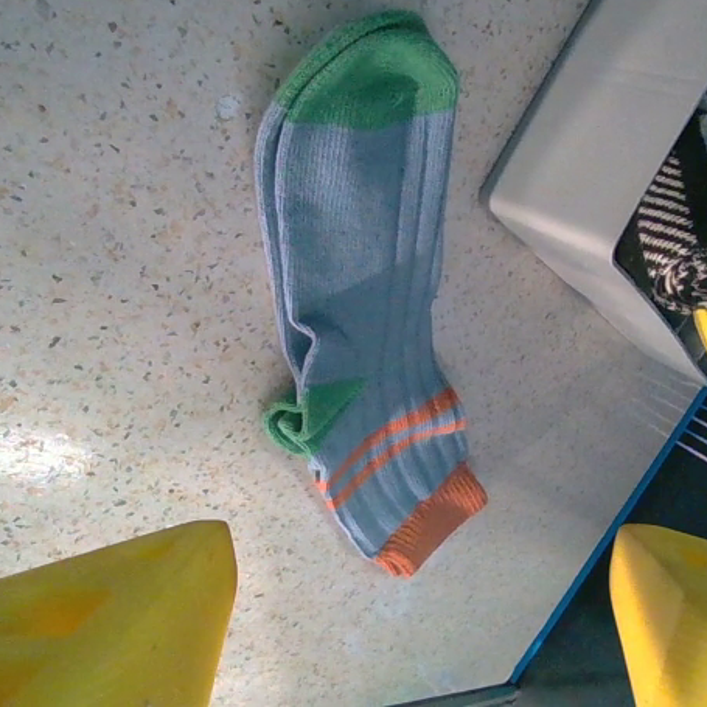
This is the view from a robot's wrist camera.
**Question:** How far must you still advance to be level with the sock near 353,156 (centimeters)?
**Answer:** about 16.0 centimeters

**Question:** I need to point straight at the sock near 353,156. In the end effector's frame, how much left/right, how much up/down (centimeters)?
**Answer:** 2.6 centimeters to the left; 3.0 centimeters up

